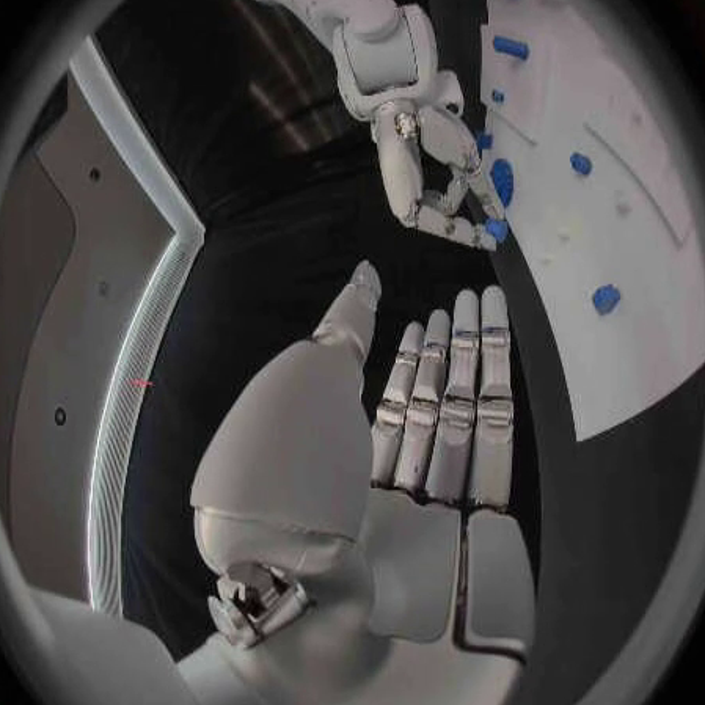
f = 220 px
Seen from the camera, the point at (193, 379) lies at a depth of 32.2 in.
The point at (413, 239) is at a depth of 30.7 in.
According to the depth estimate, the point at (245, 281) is 38.0 in from the camera.
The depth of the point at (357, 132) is 36.7 in.
